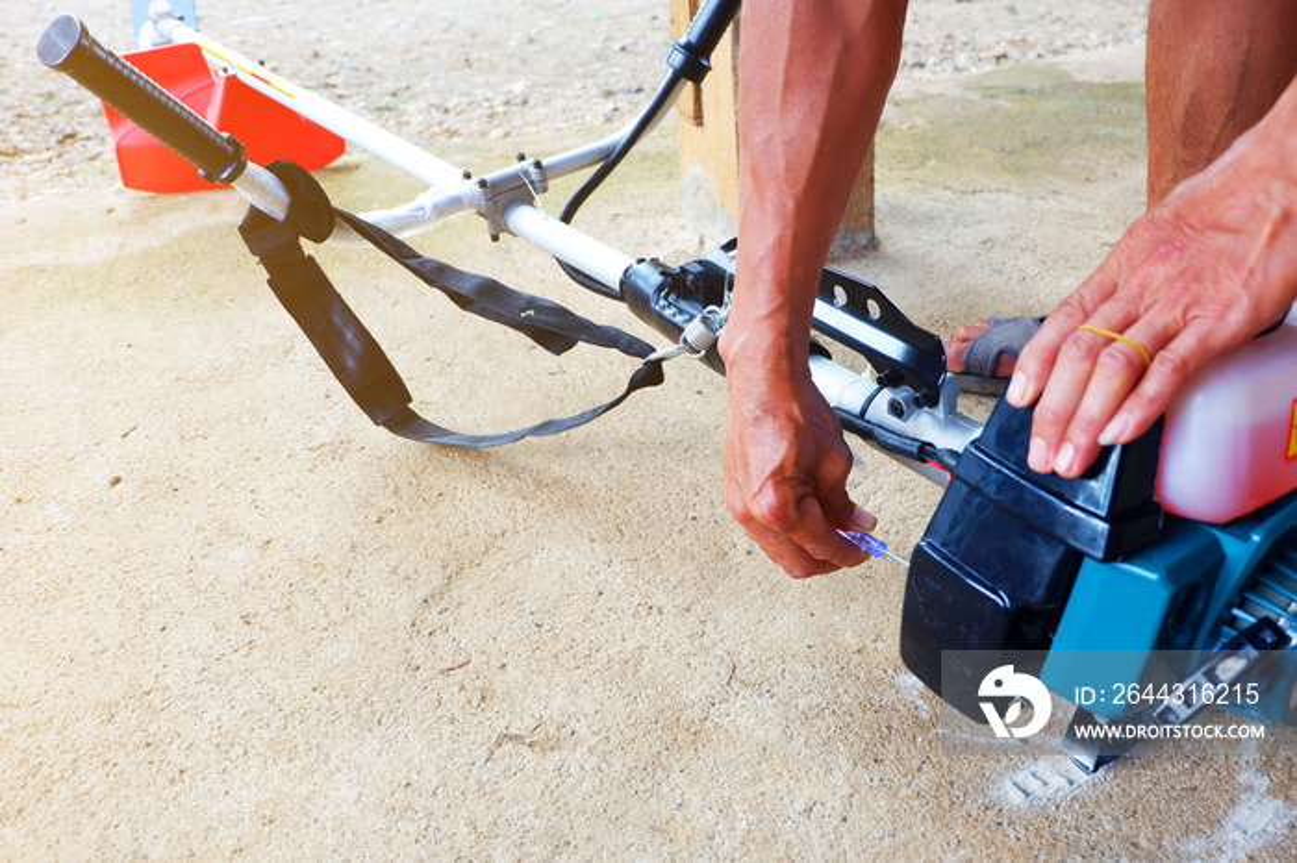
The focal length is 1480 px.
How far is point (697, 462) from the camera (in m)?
1.37
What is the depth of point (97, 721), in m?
1.12
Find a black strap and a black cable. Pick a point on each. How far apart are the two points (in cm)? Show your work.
Black strap: at (447, 278), depth ≈ 131.6 cm
Black cable: at (606, 173), depth ≈ 147.6 cm
Offset across the image ≈ 18.3 cm
Depth offset = 147.6 - 131.6 = 16.0 cm
Total distance = √(offset across the image² + depth offset²) = √(18.3² + 16.0²) = 24.3 cm
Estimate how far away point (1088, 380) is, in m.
0.89
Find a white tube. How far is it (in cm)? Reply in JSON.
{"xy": [321, 110], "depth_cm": 161.0}
